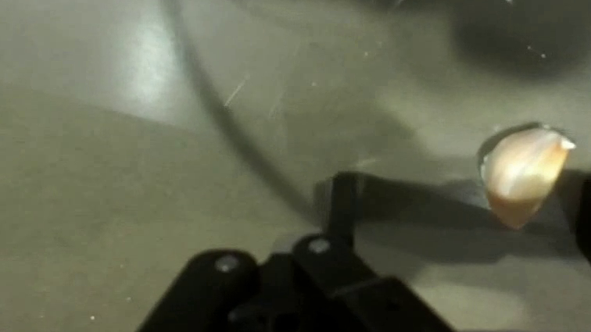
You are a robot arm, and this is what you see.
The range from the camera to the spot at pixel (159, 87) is 0.162 m.
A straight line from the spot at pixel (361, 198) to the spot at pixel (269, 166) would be 0.028 m long.
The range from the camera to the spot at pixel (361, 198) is 0.166 m.
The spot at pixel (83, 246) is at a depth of 0.189 m.
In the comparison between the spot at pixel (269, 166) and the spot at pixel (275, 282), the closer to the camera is the spot at pixel (275, 282).
